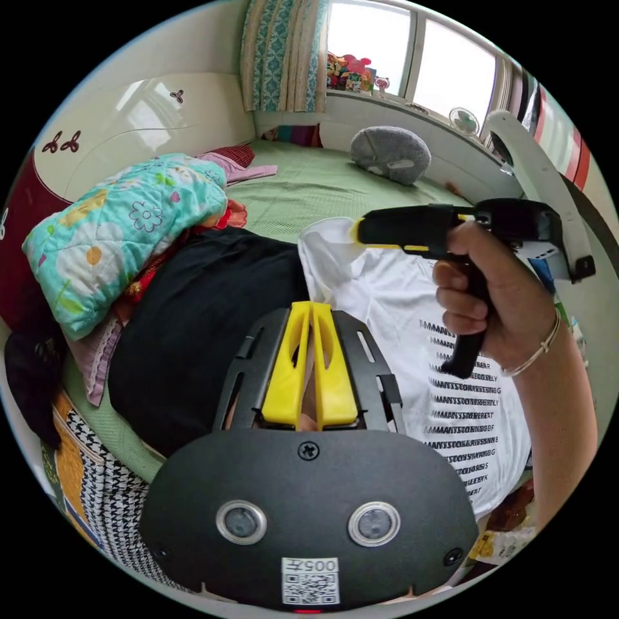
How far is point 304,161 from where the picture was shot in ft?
2.600

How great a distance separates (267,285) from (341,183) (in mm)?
705

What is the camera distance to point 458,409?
25.5 centimetres

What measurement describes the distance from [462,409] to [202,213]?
0.677m

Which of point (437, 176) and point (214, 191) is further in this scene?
point (437, 176)

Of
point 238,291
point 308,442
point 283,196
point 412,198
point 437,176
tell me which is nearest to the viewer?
point 308,442

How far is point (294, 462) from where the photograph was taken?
44 millimetres

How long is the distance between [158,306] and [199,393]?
15.3 centimetres

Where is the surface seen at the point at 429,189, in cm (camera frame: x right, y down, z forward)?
(76.3, -81.3, 86.3)

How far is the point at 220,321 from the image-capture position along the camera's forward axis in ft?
0.672

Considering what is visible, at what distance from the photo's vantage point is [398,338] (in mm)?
300

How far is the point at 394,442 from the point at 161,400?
0.253 m

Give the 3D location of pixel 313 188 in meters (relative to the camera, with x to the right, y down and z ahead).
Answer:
(0.003, -0.478, 0.594)

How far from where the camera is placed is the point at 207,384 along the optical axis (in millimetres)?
175

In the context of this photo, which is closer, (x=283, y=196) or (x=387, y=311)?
(x=387, y=311)

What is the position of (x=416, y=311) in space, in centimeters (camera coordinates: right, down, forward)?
(21.2, -0.6, 33.4)

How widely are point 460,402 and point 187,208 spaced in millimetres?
691

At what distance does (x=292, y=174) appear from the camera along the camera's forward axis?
2.203 ft

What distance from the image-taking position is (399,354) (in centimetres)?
28.5

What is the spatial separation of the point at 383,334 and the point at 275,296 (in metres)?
0.190

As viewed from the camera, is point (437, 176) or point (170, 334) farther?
point (437, 176)

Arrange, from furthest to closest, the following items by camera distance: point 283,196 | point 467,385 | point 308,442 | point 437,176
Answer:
point 437,176, point 283,196, point 467,385, point 308,442

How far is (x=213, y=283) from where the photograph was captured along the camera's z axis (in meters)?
0.239
